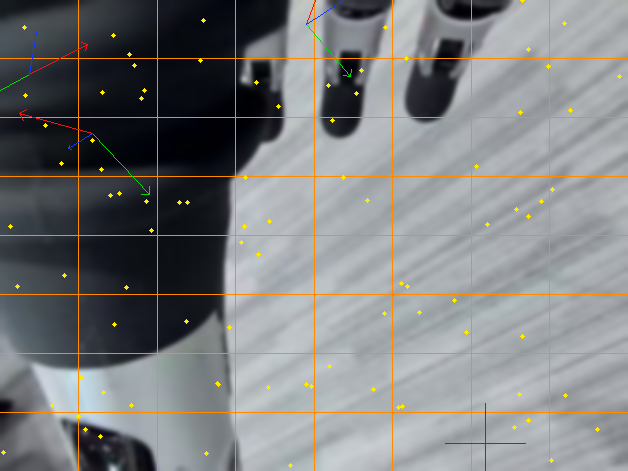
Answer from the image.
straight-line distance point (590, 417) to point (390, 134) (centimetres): 48.7
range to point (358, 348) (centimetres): 73.5
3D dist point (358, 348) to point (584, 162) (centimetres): 37.3
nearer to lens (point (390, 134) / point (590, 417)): point (590, 417)
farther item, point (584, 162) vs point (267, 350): point (267, 350)
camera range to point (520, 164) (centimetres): 70.5
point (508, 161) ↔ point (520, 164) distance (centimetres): 1.7
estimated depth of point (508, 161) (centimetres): 71.7
